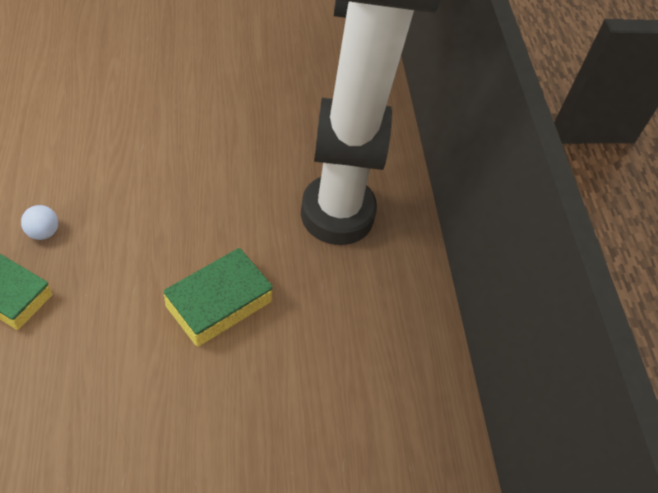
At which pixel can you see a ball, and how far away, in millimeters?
(39, 222), 910 millimeters

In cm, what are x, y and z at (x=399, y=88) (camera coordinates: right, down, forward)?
(10.9, -24.6, 116.7)

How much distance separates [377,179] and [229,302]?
0.303 m

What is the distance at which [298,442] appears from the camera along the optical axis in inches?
32.45

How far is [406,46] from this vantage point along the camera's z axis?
46.30 inches

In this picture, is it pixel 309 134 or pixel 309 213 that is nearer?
pixel 309 213

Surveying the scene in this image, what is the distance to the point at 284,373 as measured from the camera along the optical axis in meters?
0.870

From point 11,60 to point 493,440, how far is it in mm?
867

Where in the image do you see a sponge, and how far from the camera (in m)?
(218, 296), 0.880 m

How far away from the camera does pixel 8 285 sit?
0.866m

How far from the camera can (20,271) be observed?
0.878 m

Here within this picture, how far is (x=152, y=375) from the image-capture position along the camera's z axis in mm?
851

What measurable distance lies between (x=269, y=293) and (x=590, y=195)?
5.208ft

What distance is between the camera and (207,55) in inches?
45.89

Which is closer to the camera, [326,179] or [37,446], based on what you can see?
[37,446]

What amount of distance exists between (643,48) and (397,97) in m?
1.199

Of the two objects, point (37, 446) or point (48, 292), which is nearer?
point (37, 446)

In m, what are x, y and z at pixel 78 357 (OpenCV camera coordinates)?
(-0.286, 0.126, 0.855)

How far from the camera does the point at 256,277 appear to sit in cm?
90.0
